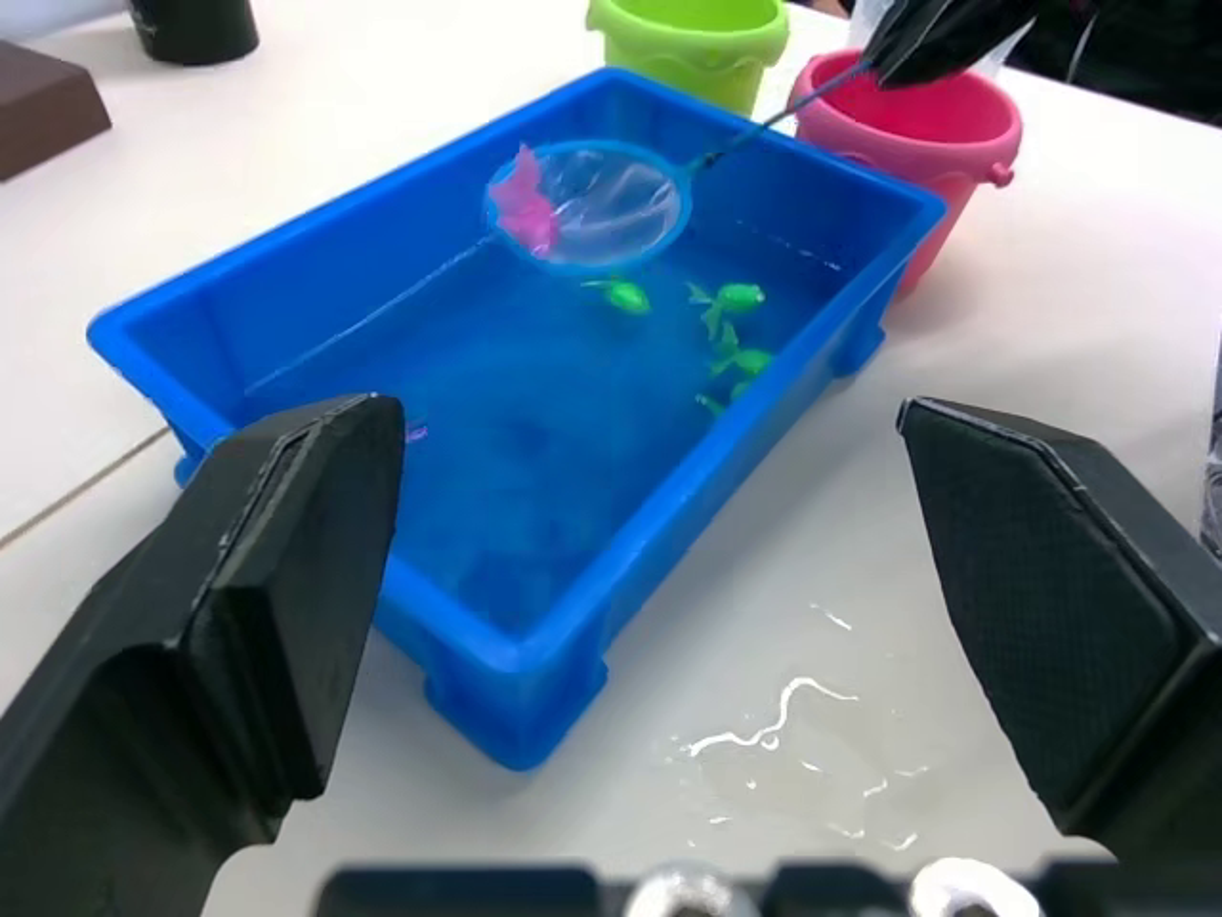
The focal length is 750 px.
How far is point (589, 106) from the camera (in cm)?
35.9
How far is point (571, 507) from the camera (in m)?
0.27
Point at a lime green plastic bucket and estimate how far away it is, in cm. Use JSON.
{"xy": [692, 37], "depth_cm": 38.4}
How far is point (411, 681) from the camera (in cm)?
23.2
